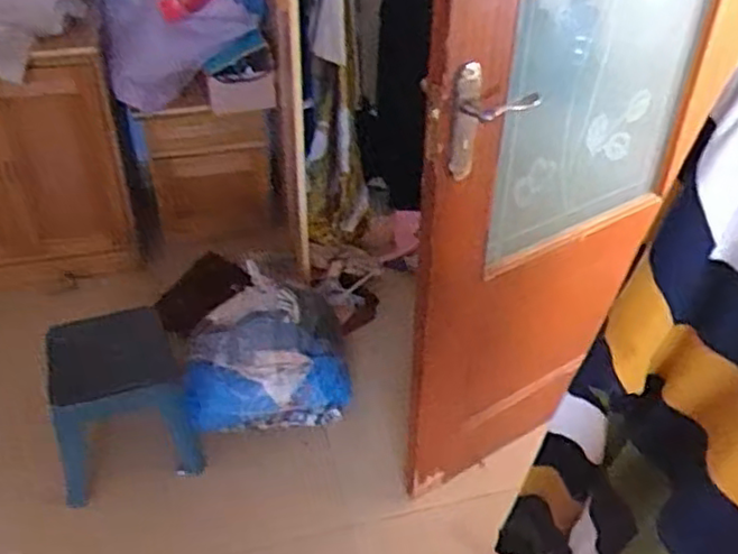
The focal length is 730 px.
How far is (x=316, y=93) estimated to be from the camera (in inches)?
93.15

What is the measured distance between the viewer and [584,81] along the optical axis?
4.534 ft

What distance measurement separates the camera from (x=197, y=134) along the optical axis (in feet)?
7.122

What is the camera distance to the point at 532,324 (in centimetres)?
168.6

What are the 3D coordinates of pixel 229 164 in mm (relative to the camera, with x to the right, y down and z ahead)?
(-435, -351, 2272)

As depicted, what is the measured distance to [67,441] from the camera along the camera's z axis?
64.50 inches

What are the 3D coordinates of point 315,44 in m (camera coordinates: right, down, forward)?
(-0.163, -0.713, 2.234)

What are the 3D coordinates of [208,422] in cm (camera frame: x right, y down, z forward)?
(-38.0, 34.3, 171.9)

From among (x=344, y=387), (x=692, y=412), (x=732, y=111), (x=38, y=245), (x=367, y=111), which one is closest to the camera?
(x=732, y=111)

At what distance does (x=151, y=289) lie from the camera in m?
2.176

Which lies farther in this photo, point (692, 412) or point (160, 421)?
point (160, 421)

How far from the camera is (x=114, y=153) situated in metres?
2.106

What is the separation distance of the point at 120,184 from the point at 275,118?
506 millimetres

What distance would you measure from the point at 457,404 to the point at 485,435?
0.428ft

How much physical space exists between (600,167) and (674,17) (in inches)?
12.62

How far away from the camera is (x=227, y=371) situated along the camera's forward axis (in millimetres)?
1746

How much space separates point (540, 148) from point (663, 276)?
88.4 centimetres

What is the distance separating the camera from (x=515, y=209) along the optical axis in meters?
1.422

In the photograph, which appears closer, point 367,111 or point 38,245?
point 38,245

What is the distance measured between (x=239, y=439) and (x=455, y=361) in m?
0.573

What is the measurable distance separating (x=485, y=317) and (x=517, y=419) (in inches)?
14.50

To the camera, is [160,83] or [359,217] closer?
[160,83]

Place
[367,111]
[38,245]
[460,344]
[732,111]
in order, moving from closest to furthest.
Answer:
[732,111], [460,344], [38,245], [367,111]
